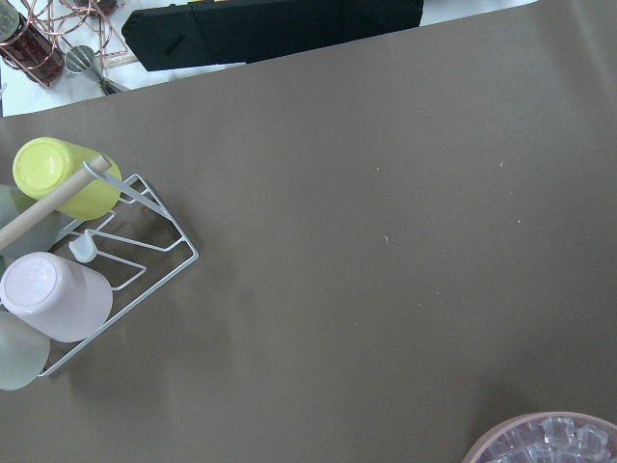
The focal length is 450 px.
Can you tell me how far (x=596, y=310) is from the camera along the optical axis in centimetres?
49.9

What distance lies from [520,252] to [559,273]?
0.159 ft

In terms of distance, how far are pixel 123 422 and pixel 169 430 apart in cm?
5.4

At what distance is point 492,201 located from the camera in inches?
20.91

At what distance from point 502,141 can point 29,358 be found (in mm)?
565

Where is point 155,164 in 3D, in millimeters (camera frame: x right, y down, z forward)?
(-194, -88, 569)

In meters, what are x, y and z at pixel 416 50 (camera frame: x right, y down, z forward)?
(0.139, -0.236, 0.576)

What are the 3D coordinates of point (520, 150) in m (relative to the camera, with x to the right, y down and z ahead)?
(0.255, -0.100, 0.541)

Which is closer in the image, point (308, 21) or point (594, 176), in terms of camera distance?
point (594, 176)

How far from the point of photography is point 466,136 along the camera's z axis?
54.9 cm

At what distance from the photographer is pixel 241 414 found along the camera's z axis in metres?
0.502

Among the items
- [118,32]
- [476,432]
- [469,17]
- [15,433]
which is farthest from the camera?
[118,32]

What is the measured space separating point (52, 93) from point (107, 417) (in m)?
0.505

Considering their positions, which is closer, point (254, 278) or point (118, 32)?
point (254, 278)

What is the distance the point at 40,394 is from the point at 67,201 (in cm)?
25.2

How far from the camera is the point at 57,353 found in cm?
52.7

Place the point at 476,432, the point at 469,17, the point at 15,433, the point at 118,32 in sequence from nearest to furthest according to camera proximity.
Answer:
the point at 476,432
the point at 15,433
the point at 469,17
the point at 118,32

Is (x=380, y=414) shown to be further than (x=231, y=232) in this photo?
No

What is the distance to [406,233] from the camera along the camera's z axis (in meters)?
0.530

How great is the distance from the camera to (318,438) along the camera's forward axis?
0.491m

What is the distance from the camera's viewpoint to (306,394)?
0.502 metres

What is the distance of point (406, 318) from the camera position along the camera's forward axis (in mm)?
511

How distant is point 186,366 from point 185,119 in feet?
1.008
